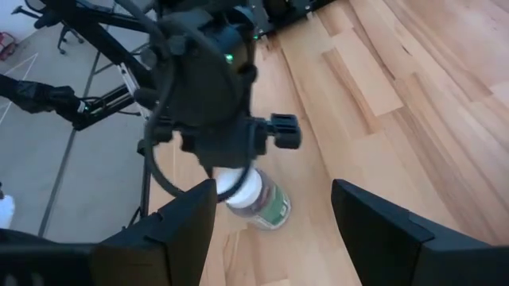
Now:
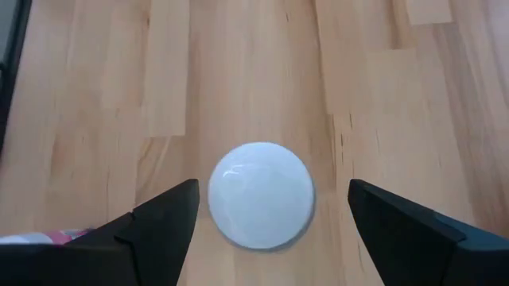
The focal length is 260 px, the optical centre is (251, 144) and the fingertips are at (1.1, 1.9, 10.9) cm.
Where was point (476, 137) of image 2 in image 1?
[449, 182]
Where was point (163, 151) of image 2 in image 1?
[236, 242]
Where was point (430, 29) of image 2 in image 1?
[390, 115]
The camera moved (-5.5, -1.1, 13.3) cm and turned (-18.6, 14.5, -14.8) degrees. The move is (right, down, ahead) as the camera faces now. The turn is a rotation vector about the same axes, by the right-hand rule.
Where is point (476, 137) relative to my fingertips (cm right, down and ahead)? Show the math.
In image 1: (449, 182)
Lens distortion: small
With the camera's turn undone = (449, 182) rotated by (18.6, -14.5, 14.8) degrees = (355, 133)
Disparity in x = 355 - 476 = -121 px
Pixels from centre = 355 - 251 = 104 px
Depth = (focal length * move right - pixels from centre * move ahead) / disparity = (260 * (-5.5) - 104 * 13.3) / (-121) = (-1430 - 1383.2) / (-121) = -2813.2 / (-121) = 23.2 cm
Right of the camera: about 20.3 cm
Down from the camera: about -0.7 cm
Offset = (right, down, depth) - fingertips = (20.3, -0.7, 23.2) - (1.1, 1.9, 10.9) = (19.2, -2.6, 12.3) cm
Between the fingers? no
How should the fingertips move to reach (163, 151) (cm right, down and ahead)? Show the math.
In image 1: (236, 242)
Lens distortion: small
With the camera's turn undone = (236, 242) rotated by (18.6, -14.5, 14.8) degrees = (157, 141)
Disparity in y = 141 - 151 = -10 px
Pixels from centre = 141 - 144 = -3 px
Depth = (focal length * move down - pixels from centre * move ahead) / disparity = (260 * (-1.1) - (-3) * 13.3) / (-10) = (-286 - (-39.9)) / (-10) = -246.1 / (-10) = 24.6 cm
Right of the camera = (x - centre x) * depth / focal length = (163 - 251) * 24.6 / 260 = -8.3 cm
Down from the camera = (y - centre y) * depth / focal length = (151 - 144) * 24.6 / 260 = 0.7 cm
Offset = (right, down, depth) - fingertips = (-8.3, 0.7, 24.6) - (1.1, 1.9, 10.9) = (-9.4, -1.2, 13.7) cm
Between the fingers? no
